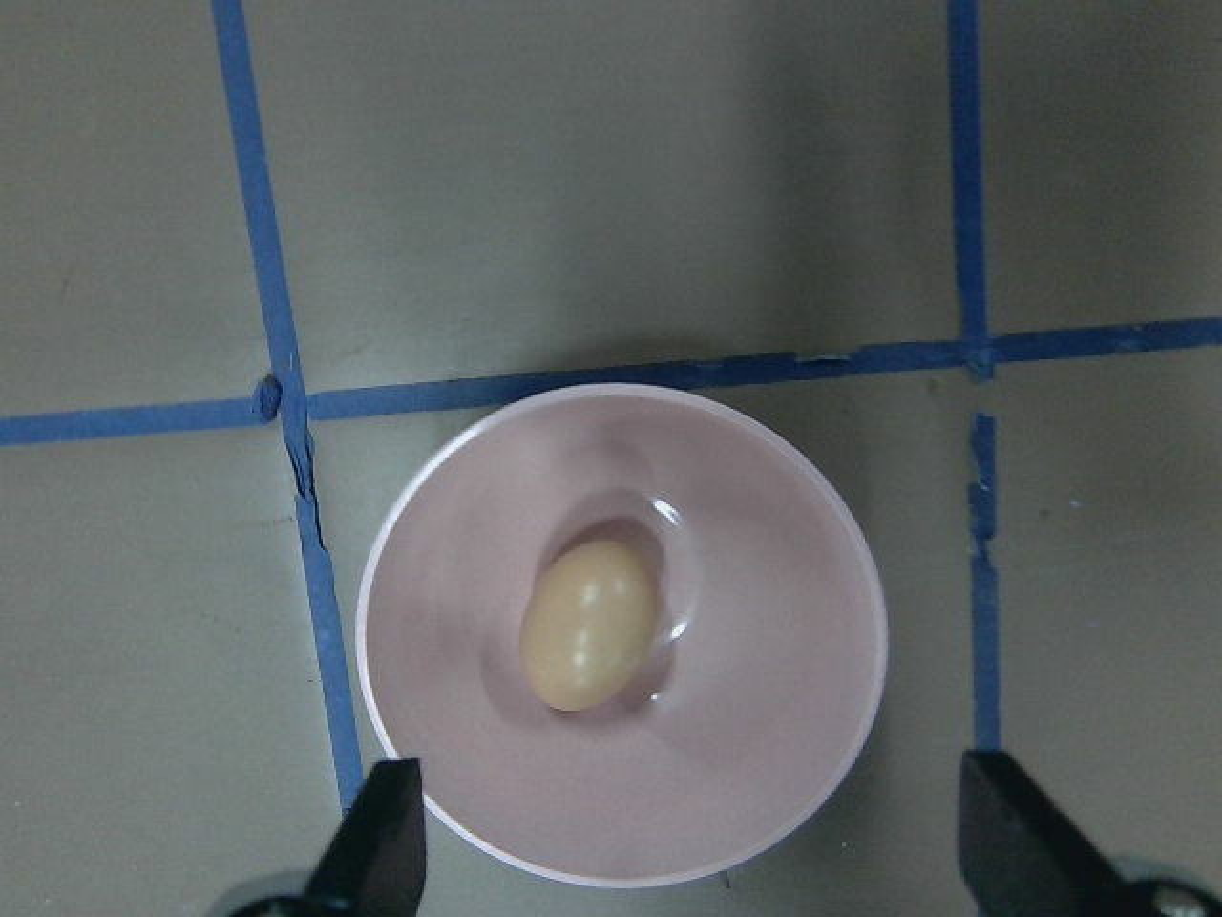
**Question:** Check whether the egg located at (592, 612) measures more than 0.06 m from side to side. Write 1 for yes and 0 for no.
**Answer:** 0

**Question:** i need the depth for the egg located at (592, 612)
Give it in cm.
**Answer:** 26.4 cm

